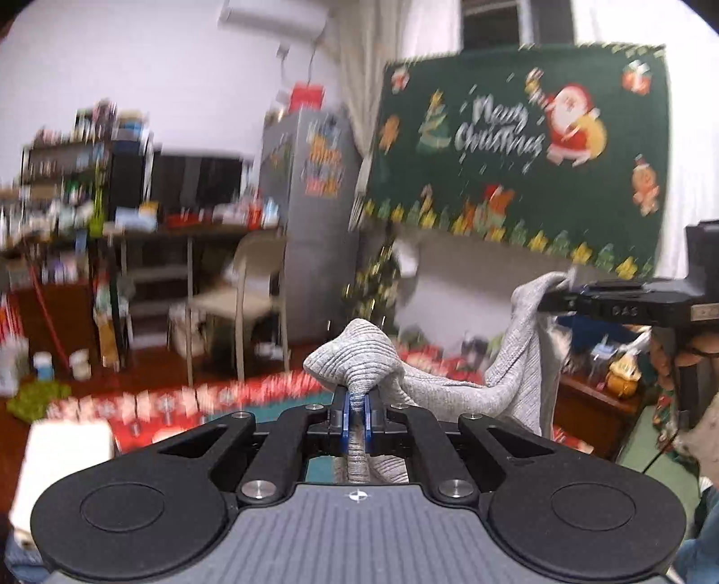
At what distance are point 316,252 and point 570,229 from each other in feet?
4.433

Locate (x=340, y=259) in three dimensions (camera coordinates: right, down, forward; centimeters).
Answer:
(-11.4, -33.4, 202.0)

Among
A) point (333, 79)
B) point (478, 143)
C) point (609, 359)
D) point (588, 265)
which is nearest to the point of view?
point (609, 359)

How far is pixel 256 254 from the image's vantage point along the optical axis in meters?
1.222

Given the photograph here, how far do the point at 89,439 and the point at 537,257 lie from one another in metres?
1.486

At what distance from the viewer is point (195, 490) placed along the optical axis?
0.056 metres

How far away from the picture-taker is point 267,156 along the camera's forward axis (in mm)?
1905

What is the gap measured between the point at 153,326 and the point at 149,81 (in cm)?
156.6

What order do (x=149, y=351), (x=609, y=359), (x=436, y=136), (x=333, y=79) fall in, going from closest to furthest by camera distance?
(x=609, y=359), (x=436, y=136), (x=149, y=351), (x=333, y=79)

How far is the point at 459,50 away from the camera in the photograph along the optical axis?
1279 mm

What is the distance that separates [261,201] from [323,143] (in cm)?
47.5

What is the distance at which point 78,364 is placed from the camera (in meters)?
1.265

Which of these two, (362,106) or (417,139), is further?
(362,106)

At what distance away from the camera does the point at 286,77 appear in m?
1.916

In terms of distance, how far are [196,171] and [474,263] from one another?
1.688m

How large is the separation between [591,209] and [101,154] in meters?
2.317

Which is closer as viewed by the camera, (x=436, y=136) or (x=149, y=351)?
(x=436, y=136)

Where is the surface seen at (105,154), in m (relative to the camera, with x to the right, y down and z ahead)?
(-1.388, -0.879, 1.287)

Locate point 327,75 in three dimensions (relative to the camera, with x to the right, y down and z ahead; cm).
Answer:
(-23.7, -180.6, 206.4)

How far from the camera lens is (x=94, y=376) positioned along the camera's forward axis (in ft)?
4.348

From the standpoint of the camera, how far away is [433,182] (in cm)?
143.2

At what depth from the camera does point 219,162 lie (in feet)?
6.035

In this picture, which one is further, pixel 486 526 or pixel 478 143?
pixel 478 143
